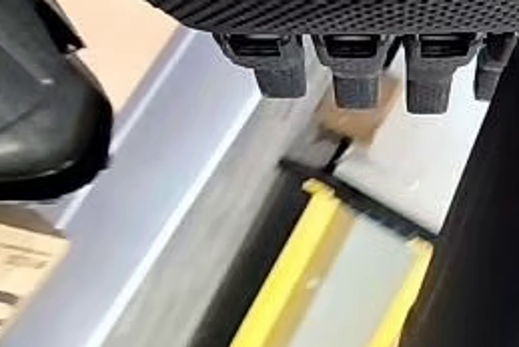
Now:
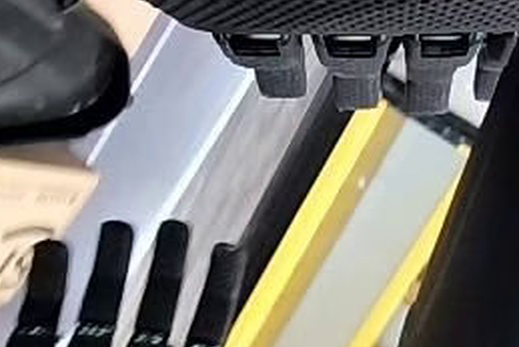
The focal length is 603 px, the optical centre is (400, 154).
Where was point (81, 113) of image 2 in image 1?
[57, 174]
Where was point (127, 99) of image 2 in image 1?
[104, 159]
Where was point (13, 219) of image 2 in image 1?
out of view
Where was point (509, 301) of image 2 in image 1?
on the gripper
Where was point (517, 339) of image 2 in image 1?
on the gripper
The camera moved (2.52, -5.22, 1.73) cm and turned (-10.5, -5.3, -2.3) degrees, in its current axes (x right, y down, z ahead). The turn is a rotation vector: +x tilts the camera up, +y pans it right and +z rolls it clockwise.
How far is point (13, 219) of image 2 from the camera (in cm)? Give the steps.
In image 1: out of view, so can't triangulate
Depth by eye ~ 44.6 cm
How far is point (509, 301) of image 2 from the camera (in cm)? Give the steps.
In image 1: it moves with the camera, so can't triangulate
Depth by eye ~ 6.1 cm
